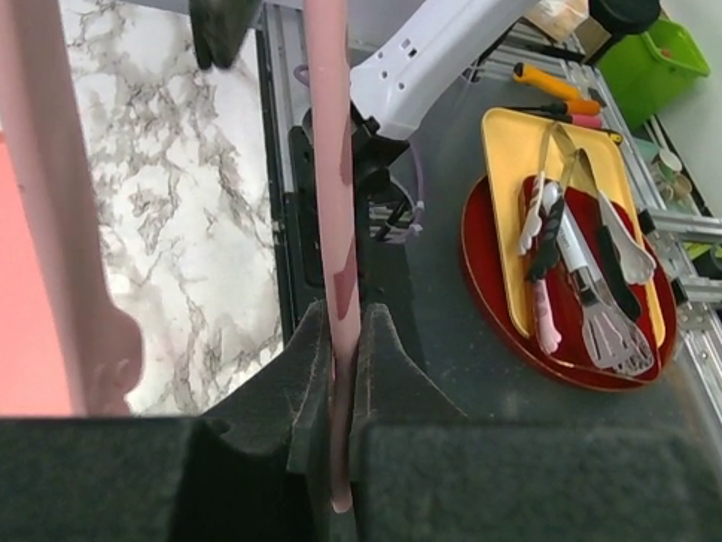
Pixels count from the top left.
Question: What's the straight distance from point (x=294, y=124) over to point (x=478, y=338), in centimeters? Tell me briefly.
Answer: It comes to 31.5 centimeters.

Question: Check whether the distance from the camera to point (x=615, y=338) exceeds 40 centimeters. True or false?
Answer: True.

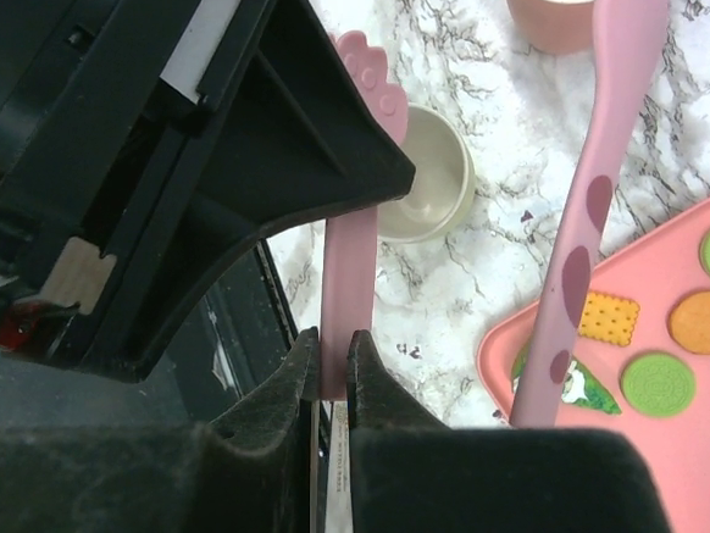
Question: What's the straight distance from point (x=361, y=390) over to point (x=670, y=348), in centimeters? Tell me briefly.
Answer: It comes to 31.8 centimeters.

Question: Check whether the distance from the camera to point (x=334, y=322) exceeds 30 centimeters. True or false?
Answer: False.

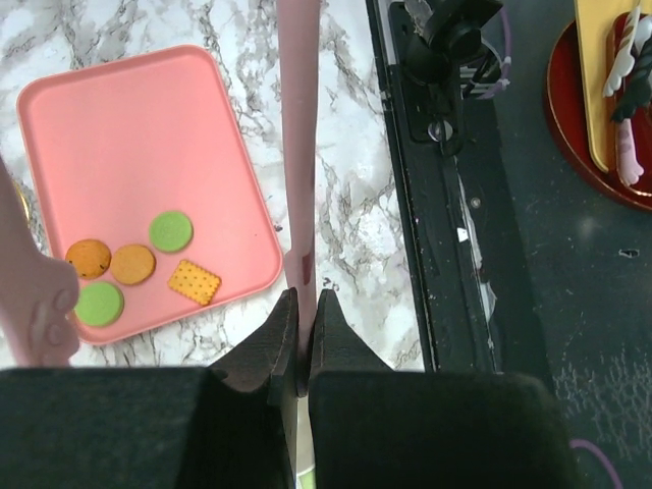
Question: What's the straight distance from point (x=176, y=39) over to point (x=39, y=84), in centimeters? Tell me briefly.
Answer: It comes to 16.1 centimeters.

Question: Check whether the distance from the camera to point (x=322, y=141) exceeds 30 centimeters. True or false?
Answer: True.

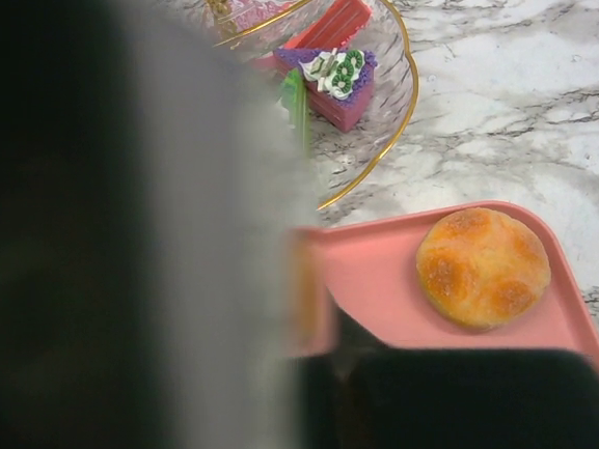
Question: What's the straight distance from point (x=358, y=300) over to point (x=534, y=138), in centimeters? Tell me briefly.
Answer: It comes to 16.4 centimeters.

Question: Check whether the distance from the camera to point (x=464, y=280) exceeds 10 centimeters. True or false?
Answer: True.

